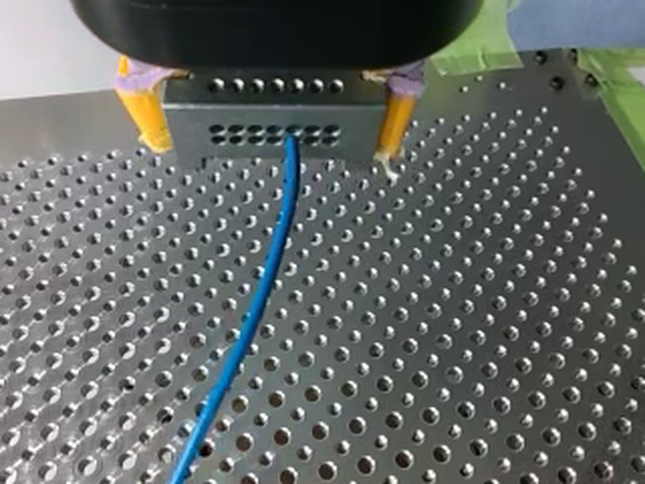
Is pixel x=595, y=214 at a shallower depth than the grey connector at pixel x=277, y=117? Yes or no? No
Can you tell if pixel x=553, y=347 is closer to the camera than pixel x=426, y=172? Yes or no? Yes
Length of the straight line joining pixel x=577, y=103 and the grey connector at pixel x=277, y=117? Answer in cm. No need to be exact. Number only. 42
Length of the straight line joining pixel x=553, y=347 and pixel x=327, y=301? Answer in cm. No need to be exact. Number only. 13
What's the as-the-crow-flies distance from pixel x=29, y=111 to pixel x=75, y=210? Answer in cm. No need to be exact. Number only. 10
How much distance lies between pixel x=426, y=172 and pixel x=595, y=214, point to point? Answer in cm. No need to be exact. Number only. 11
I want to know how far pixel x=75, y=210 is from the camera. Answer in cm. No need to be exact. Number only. 39
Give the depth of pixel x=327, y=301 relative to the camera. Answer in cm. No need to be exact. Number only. 37
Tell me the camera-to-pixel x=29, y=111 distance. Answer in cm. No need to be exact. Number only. 44
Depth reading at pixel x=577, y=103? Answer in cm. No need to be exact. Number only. 47
